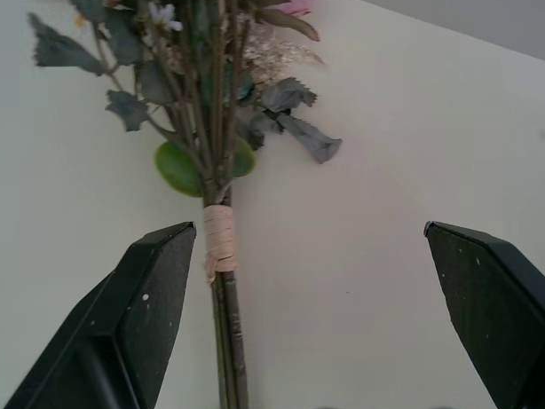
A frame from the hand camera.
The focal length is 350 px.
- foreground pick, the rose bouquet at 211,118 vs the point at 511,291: the point at 511,291
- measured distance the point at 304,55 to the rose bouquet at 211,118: 10.2 centimetres
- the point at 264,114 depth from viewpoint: 22.3 centimetres
